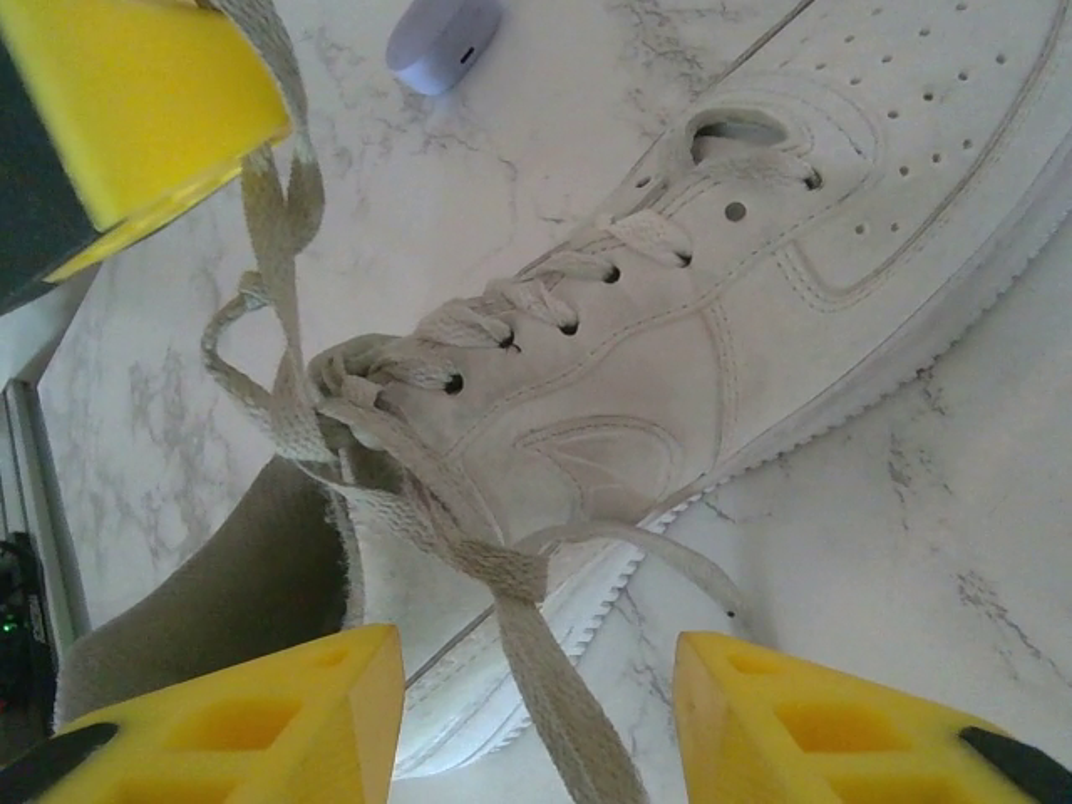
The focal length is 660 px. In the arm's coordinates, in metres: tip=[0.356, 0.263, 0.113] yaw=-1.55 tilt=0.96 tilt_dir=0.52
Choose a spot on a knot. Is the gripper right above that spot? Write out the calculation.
Knot: pixel (511, 573)
Where the gripper would land: (580, 662)
Error right in the picture ≈ -0.013 m
Error up in the picture ≈ 0.014 m
Picture right, in the arm's axes = (cos(yaw), sin(yaw)) = (cos(-1.55), sin(-1.55)) = (0.021, -1.000)
Picture up, in the arm's axes = (-sin(yaw), cos(yaw)) = (1.000, 0.021)
Move = error right × picture right + error up × picture up = -0.013 × (0.021, -1.000) + 0.014 × (1.000, 0.021) = (0.014, 0.013) m
New position = tip + move = (0.356, 0.263) + (0.014, 0.013) = (0.370, 0.276) m
Distance to move = √(0.014² + 0.013²) = 0.019 m
Lined up (within 0.02 m)? 0.019 < 0.02, so yes
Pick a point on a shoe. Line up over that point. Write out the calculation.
Shoe: pixel (806, 242)
Where the gripper would land: (580, 662)
Error right in the picture ≈ 0.039 m
Error up in the picture ≈ 0.074 m
Picture right, in the arm's axes = (cos(yaw), sin(yaw)) = (cos(-1.55), sin(-1.55)) = (0.021, -1.000)
Picture up, in the arm's axes = (-sin(yaw), cos(yaw)) = (1.000, 0.021)
Move = error right × picture right + error up × picture up = 0.039 × (0.021, -1.000) + 0.074 × (1.000, 0.021) = (0.075, -0.037) m
New position = tip + move = (0.356, 0.263) + (0.075, -0.037) = (0.431, 0.226) m
Distance to move = √(0.075² + (-0.037)²) = 0.084 m
Lined up already (within 0.02 m)? 0.084 ≥ 0.02, so no
